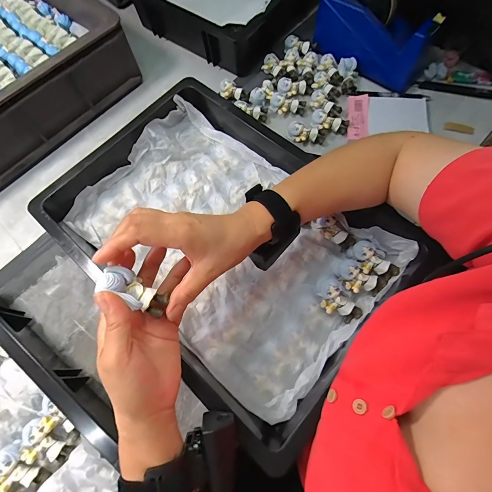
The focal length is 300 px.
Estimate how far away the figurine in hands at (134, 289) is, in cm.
25.2
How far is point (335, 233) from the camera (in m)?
0.39
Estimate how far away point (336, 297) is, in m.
0.35
